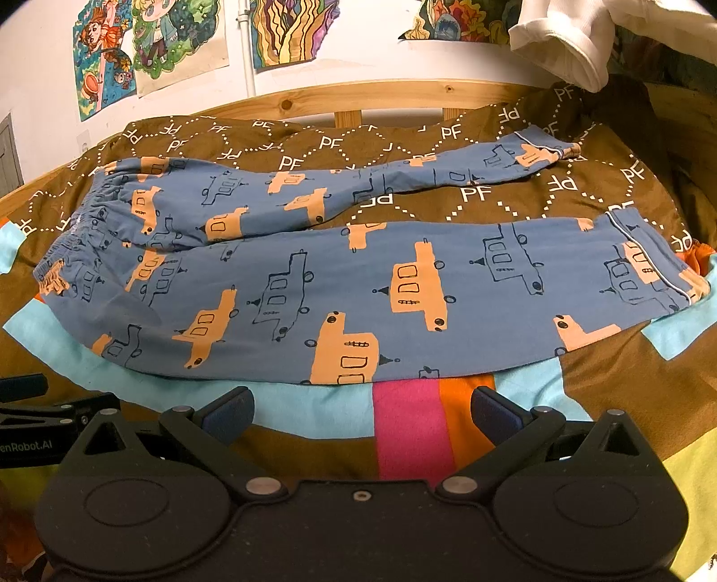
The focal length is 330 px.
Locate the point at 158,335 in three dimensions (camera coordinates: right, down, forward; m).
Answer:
(-0.171, 0.023, 0.242)

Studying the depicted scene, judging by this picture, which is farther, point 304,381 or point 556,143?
point 556,143

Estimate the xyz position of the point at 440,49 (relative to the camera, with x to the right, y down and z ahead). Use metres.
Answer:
(0.143, -0.480, 0.471)

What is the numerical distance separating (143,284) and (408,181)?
0.30 m

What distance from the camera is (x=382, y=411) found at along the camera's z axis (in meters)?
0.18

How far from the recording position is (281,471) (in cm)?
15.9

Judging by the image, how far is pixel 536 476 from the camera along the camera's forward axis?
2.09 inches

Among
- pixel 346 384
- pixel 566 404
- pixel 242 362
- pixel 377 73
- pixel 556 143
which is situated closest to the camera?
pixel 566 404

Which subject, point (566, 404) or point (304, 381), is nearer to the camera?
point (566, 404)

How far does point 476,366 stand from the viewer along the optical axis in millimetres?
191

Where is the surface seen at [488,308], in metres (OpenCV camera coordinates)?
(0.089, 0.001, 0.228)

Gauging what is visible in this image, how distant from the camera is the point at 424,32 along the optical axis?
456 millimetres

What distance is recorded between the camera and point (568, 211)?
0.27m

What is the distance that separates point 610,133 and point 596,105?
9.8 cm

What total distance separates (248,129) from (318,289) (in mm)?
374

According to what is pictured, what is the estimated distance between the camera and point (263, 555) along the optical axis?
3.7 centimetres

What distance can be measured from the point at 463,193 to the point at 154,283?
335mm

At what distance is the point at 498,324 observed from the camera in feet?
0.70

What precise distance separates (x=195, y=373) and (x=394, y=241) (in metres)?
0.20

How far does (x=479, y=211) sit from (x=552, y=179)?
0.312 feet

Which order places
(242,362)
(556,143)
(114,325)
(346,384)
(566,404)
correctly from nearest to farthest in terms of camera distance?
1. (566,404)
2. (346,384)
3. (242,362)
4. (114,325)
5. (556,143)

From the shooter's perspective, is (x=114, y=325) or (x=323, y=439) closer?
(x=323, y=439)

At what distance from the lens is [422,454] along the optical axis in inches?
6.07
